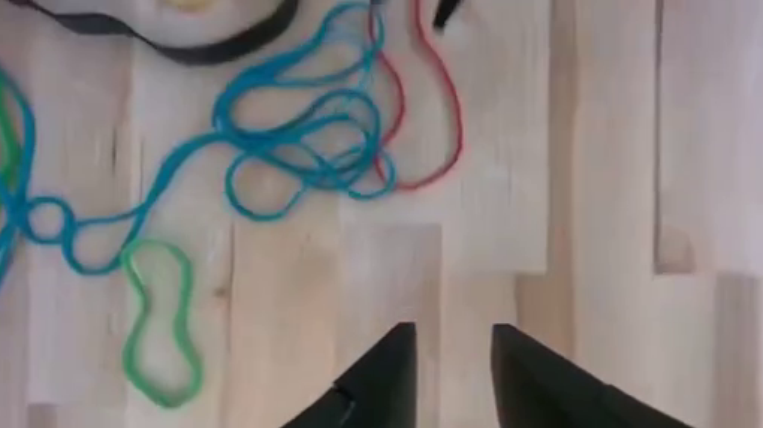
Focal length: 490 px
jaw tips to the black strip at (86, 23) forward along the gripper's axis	13 cm
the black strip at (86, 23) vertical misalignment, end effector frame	up 8 cm
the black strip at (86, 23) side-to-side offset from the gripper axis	left 15 cm
